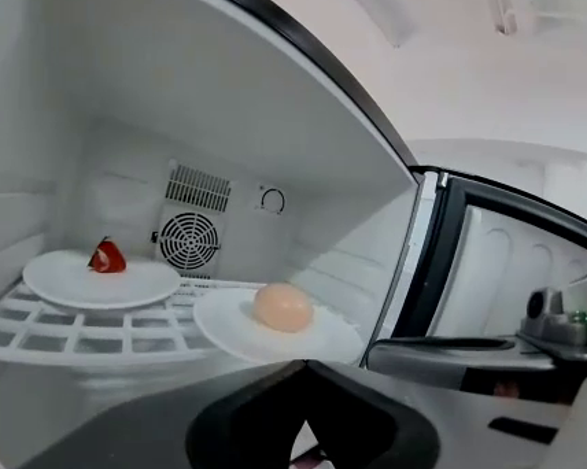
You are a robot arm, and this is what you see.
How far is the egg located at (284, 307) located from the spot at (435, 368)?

4.5 in

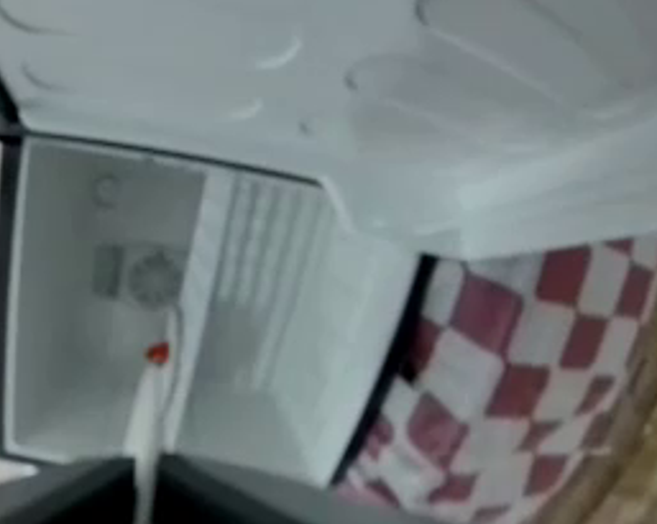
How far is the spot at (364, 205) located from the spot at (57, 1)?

9.5 in

